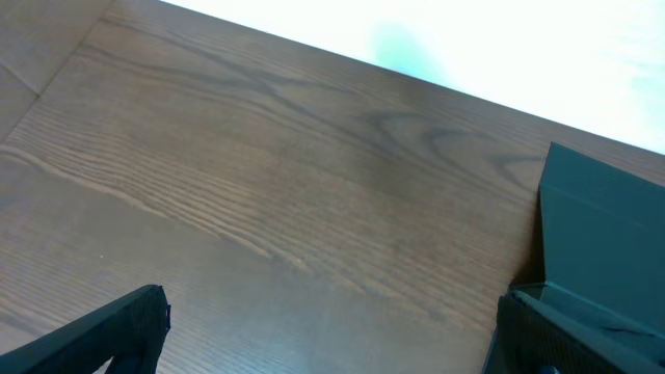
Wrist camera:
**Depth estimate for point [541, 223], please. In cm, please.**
47.5 centimeters.

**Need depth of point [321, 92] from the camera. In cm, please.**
55.4 centimeters.

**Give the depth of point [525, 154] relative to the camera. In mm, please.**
521 millimeters.

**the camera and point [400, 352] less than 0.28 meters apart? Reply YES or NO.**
NO.

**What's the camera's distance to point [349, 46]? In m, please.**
0.556 meters.

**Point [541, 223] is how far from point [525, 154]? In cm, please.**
11.3 centimeters.

